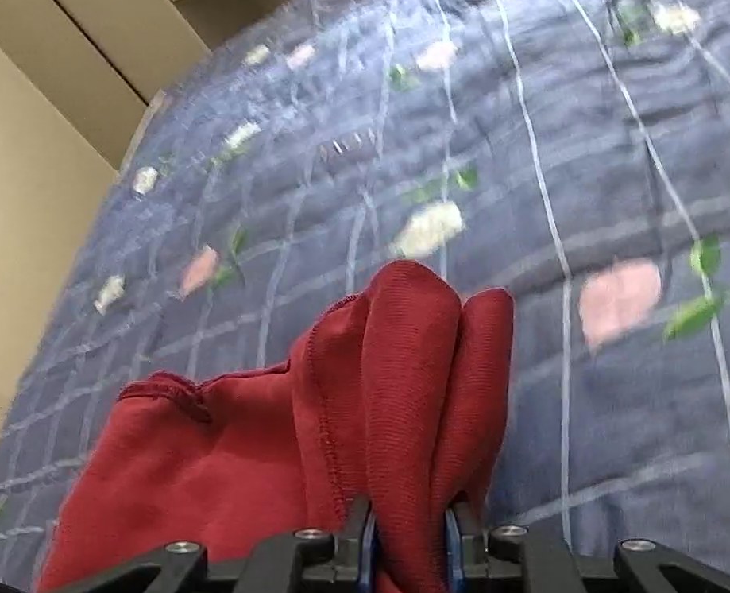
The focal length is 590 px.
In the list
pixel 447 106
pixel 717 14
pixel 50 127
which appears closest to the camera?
pixel 717 14

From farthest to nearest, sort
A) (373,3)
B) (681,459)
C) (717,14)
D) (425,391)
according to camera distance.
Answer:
(373,3)
(717,14)
(681,459)
(425,391)

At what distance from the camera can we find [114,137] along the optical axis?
181.1 cm

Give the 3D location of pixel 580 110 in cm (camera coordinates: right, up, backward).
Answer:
(13.7, 12.5, -35.7)

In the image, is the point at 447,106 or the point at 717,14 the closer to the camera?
the point at 717,14

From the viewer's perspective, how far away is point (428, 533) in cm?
12.5

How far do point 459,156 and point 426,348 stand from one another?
29.1 cm

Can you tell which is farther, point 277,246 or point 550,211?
point 277,246

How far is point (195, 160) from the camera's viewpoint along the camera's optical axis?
72.3cm

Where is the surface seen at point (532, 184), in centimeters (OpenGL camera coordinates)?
(9.8, 6.8, -33.7)

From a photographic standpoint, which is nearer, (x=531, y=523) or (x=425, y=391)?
(x=425, y=391)

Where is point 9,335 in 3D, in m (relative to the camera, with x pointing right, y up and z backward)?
(-0.936, -0.074, -1.355)

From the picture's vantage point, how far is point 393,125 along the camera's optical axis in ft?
1.634

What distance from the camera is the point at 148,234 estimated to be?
65.4 centimetres

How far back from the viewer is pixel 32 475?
1.562 ft

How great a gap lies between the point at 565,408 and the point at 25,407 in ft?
1.919

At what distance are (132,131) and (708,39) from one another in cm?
181.0

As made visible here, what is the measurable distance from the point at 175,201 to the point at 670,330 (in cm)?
58.1

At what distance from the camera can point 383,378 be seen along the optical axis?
0.143 meters

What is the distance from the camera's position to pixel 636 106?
331mm

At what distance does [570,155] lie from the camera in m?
0.334

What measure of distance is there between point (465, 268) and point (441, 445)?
201mm

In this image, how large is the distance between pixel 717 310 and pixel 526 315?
0.092 metres
